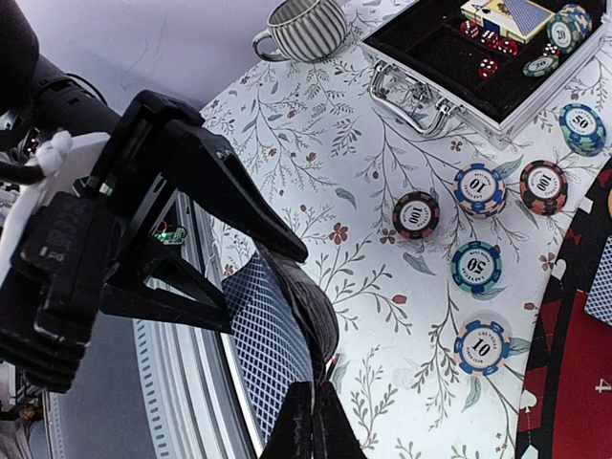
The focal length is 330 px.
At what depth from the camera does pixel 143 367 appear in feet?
1.149

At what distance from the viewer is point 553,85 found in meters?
0.207

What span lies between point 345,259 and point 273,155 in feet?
0.538

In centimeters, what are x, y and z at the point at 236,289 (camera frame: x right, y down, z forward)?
(-3.7, 3.2, 16.5)

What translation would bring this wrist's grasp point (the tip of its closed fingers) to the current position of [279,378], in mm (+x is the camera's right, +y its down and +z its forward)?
(-12, 5, 21)

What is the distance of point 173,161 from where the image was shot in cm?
11.5

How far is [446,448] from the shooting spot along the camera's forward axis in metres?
0.180

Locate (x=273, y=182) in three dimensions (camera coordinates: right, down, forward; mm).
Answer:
(-38, -50, 356)

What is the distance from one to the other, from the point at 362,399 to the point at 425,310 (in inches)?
3.27

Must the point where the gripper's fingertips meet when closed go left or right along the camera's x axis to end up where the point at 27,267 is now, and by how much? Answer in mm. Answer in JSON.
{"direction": "left", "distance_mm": 58}

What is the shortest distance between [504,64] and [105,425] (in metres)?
0.663

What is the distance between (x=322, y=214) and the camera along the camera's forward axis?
1.008 feet

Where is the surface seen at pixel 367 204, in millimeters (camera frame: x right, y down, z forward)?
(54, -21, 288)

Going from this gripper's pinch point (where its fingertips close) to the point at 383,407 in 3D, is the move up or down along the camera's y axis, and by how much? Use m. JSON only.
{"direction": "down", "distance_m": 0.082}

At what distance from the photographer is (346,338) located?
0.820 ft

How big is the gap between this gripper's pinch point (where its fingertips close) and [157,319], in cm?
8.8

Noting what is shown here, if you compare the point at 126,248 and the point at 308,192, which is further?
the point at 308,192

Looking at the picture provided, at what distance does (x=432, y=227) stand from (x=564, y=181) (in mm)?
113

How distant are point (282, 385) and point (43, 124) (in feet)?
0.505

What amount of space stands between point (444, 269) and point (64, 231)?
237 millimetres

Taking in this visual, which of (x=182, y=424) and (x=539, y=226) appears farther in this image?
(x=182, y=424)

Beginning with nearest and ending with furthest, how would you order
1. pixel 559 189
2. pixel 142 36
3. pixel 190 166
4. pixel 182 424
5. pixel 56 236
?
pixel 56 236
pixel 190 166
pixel 559 189
pixel 182 424
pixel 142 36

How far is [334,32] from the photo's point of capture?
361mm

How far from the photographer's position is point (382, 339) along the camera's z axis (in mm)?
236

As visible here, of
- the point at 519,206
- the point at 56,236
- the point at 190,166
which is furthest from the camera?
the point at 519,206

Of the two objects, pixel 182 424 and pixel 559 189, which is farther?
pixel 182 424

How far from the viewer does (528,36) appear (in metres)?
0.234
